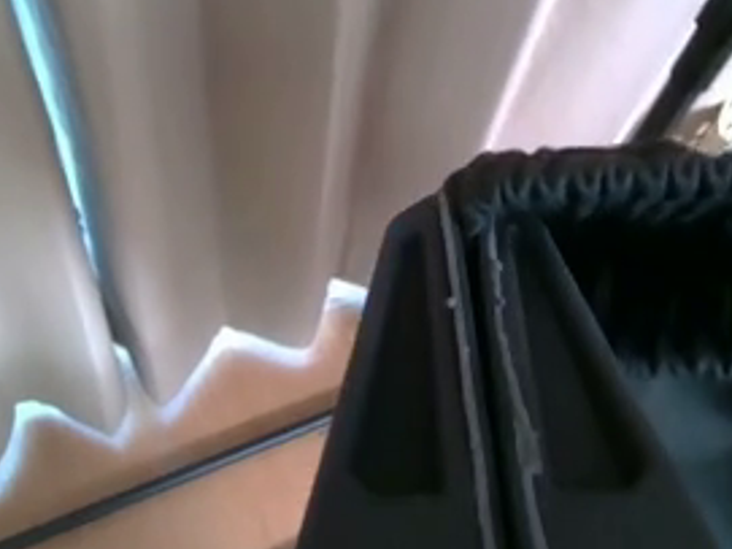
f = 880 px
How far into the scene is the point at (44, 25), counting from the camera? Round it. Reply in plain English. Somewhere near 59 cm.
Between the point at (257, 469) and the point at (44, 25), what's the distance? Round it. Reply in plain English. My estimate is 73 cm.
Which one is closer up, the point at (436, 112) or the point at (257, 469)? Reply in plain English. The nearer one is the point at (436, 112).
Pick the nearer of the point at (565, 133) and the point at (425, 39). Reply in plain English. The point at (425, 39) sits closer.
